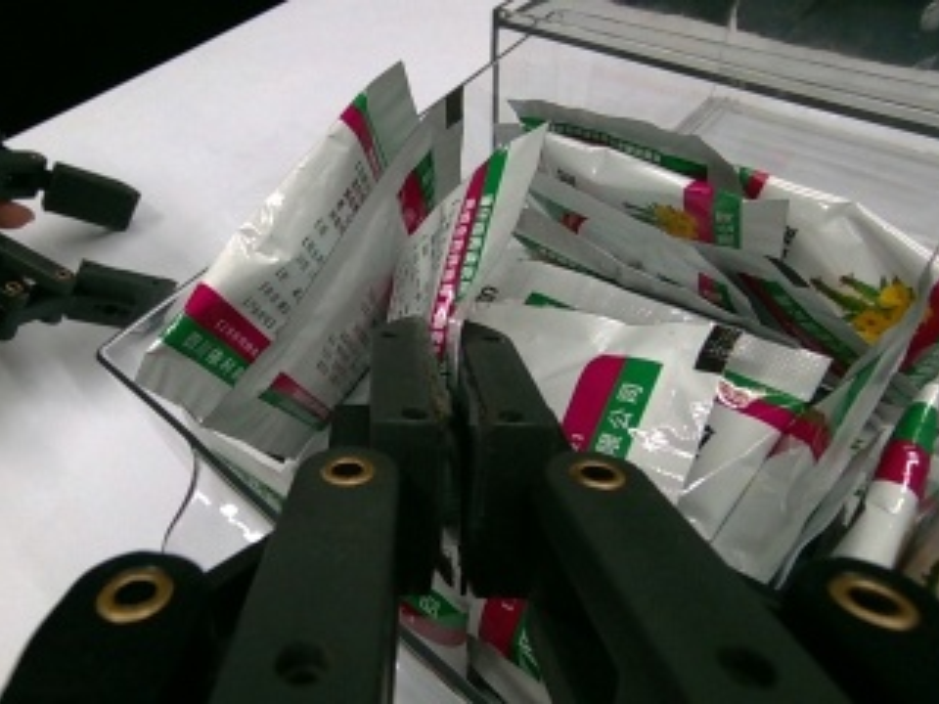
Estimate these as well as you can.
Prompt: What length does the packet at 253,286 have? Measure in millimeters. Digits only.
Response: 82

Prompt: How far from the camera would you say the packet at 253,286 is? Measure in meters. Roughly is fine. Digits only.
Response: 0.13

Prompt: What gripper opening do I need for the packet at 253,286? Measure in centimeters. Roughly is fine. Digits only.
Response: 2

